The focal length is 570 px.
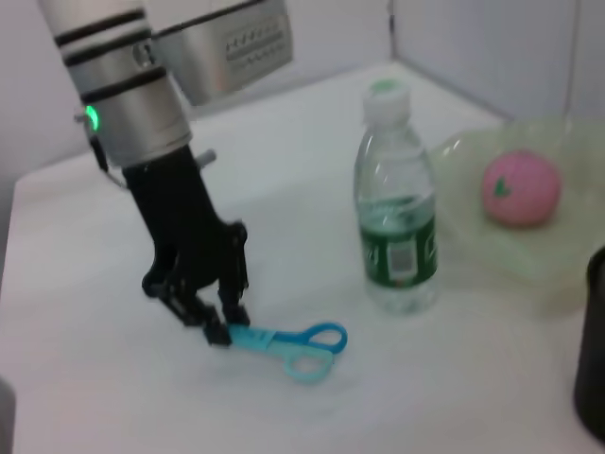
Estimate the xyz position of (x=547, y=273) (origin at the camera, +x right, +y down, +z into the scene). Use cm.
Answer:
(19.6, 3.7, 47.2)

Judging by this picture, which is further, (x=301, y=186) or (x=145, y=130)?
(x=301, y=186)

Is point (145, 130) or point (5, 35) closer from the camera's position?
point (145, 130)

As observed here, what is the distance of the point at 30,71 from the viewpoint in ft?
2.584

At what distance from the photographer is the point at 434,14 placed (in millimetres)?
782

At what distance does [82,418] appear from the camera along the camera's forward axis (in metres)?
0.438

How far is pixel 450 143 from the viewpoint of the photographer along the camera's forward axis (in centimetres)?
56.8

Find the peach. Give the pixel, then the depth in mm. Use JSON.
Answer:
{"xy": [520, 187], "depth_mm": 497}

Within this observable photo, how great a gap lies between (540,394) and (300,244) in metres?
0.267

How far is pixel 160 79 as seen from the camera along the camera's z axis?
1.139 ft

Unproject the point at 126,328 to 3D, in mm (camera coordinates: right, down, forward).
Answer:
(-163, 90, 515)

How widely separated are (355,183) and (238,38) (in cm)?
13.8

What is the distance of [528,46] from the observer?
2.041 feet

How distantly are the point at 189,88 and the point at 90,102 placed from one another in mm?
59

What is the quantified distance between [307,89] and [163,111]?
0.592 metres

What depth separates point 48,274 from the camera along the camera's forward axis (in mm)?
607

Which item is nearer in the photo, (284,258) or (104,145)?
(104,145)

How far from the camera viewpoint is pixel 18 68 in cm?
78.0
